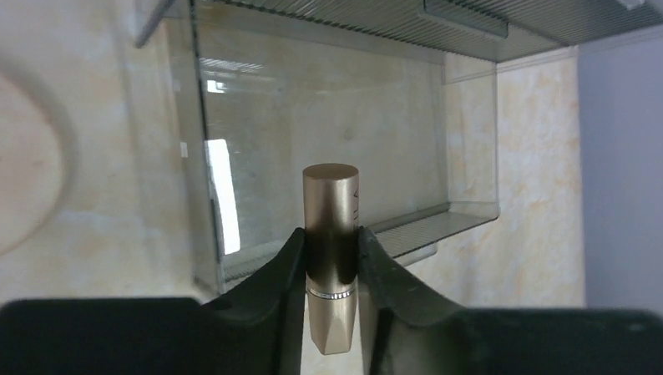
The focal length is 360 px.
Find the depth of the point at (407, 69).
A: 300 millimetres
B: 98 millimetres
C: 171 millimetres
A
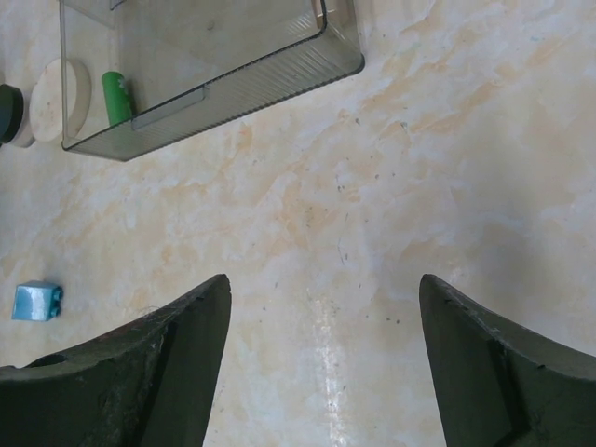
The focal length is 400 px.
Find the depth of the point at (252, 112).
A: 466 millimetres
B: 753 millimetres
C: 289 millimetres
C
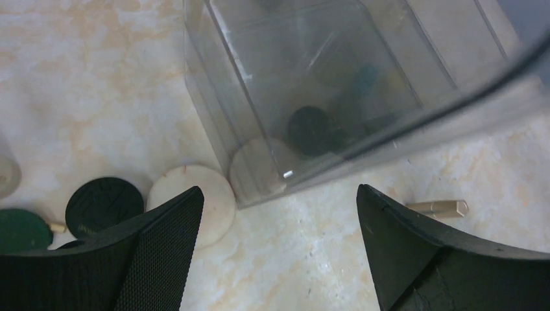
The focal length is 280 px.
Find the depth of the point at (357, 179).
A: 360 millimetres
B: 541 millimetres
A
